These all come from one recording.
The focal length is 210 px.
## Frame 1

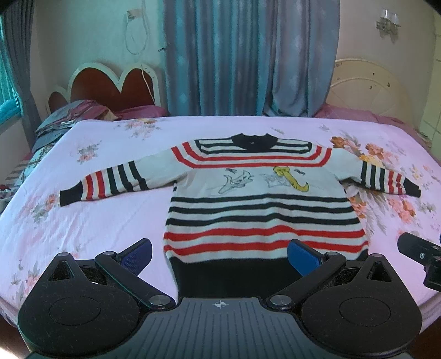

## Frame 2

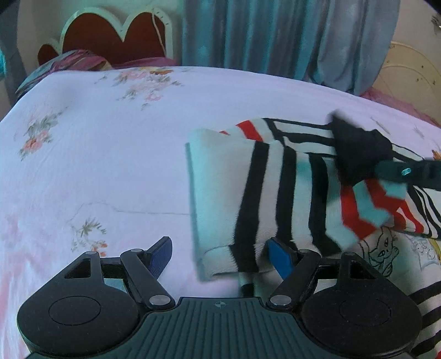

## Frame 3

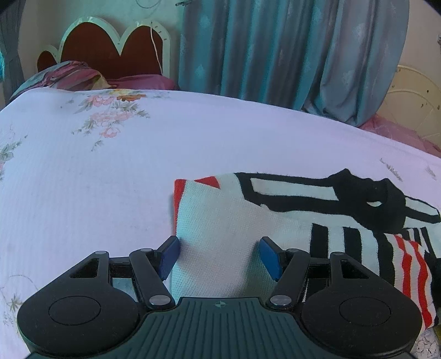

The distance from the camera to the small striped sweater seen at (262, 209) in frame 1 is 0.42 meters.
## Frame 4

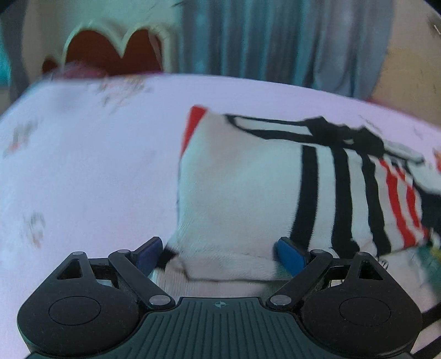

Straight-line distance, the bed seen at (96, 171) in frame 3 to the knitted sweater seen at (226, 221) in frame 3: 0.16 meters.
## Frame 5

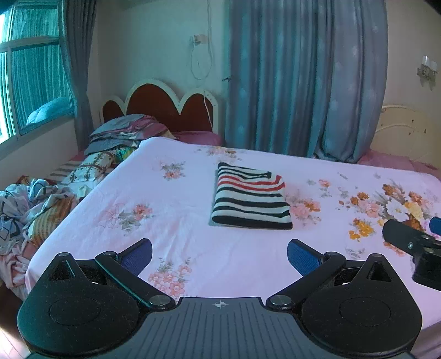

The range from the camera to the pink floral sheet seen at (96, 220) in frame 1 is 0.40 meters.
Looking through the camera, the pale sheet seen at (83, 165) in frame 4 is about 0.20 meters away.
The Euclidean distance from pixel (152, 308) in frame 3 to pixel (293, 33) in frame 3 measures 1.40 meters.
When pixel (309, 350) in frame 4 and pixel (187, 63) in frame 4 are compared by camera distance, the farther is pixel (187, 63) in frame 4.
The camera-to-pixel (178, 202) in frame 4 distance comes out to 0.16 meters.
